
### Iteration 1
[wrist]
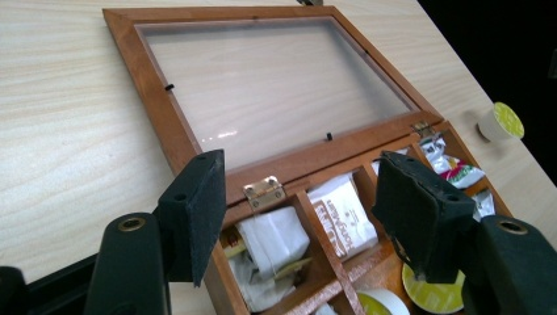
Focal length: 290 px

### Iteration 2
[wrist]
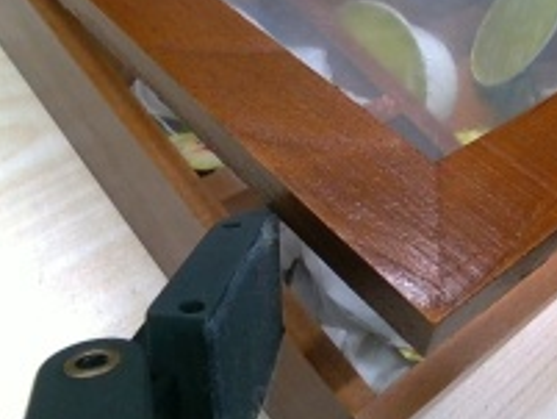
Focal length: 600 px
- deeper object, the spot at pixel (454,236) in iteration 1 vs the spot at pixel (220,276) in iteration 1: the spot at pixel (220,276) in iteration 1
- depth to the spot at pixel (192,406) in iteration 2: 7 cm
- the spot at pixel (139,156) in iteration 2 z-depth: 14 cm
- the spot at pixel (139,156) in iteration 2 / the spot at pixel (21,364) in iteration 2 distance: 7 cm
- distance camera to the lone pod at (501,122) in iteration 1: 37 cm
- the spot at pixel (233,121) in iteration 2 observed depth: 10 cm
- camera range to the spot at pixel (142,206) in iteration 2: 17 cm
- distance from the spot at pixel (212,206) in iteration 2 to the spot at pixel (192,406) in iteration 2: 5 cm
